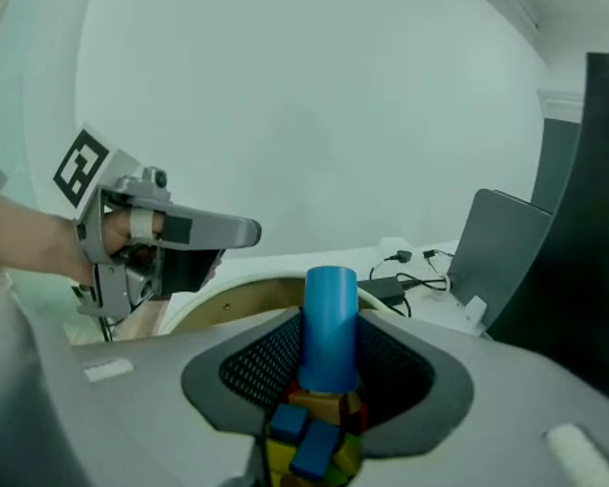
From the camera, how far is the blue cylinder at column 328, row 324?
about 10.2 centimeters
What's the range from the camera to the point at column 336, row 188?
about 46.3 centimeters
What's the depth to the point at column 307, row 56?
about 31.5 centimeters
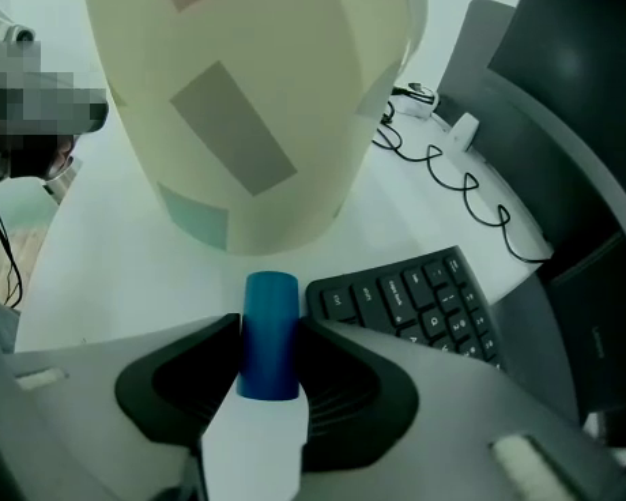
From the camera, how far is the point at column 305, row 210?
about 11.4 centimeters
What's the range from the camera to the blue cylinder at column 270, row 336?
about 10.1 centimeters
What's the depth to the point at column 238, row 279?
about 12.9 centimeters
